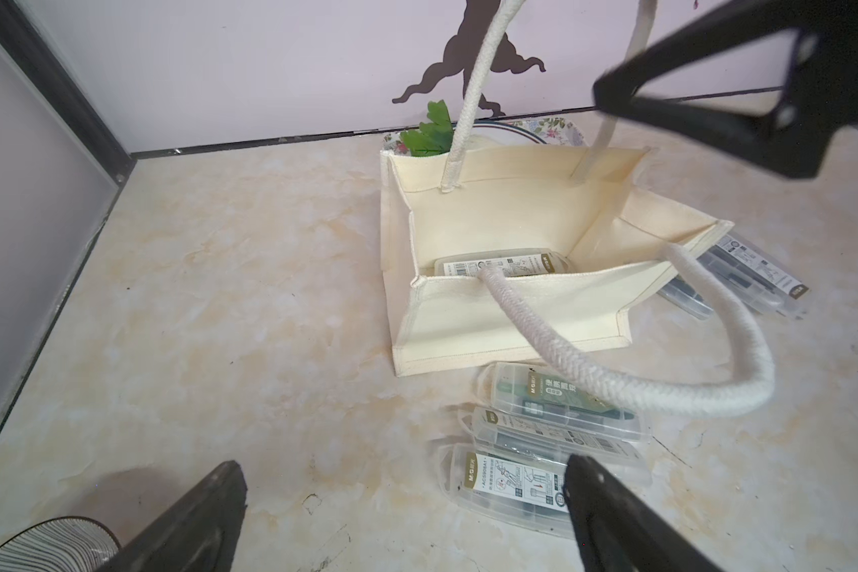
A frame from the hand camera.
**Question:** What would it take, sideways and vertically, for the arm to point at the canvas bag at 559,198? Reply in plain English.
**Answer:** Approximately 149 mm right and 17 mm up.

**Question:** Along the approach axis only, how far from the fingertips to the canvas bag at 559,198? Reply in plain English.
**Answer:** About 257 mm.

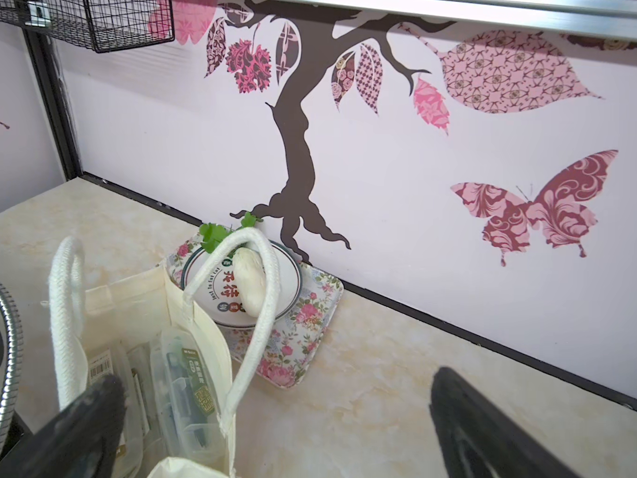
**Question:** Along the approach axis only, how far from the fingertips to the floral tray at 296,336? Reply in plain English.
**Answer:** About 283 mm.

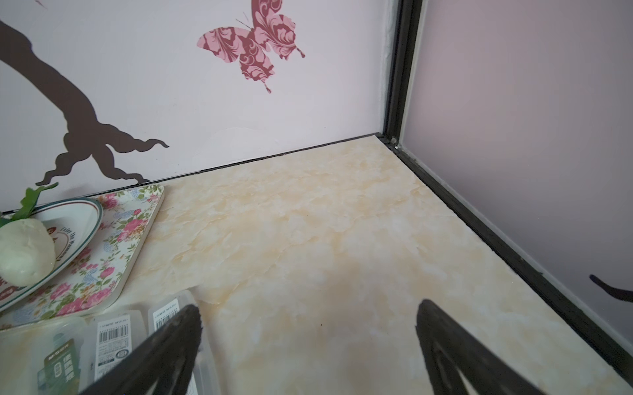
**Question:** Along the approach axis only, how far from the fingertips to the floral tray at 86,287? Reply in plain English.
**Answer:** About 129 mm.

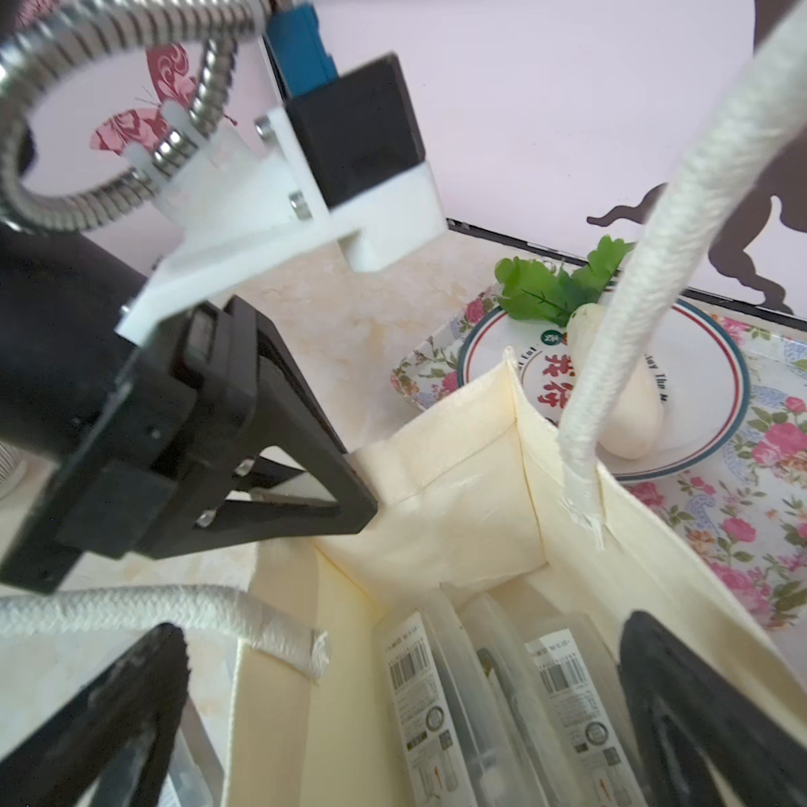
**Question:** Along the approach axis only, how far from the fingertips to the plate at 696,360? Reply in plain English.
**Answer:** About 244 mm.

